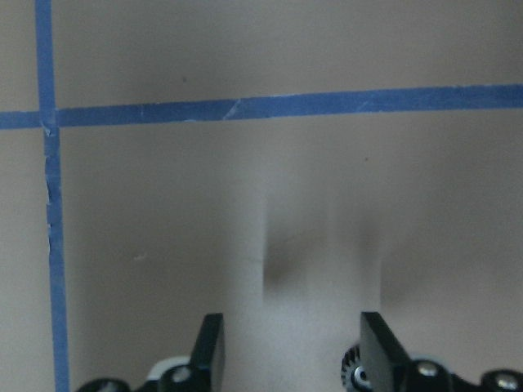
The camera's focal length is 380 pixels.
jaws-to-small dark toothed bearing gear near 355,380 translation - Right 3.1 centimetres / down 2.9 centimetres / forward 1.2 centimetres.
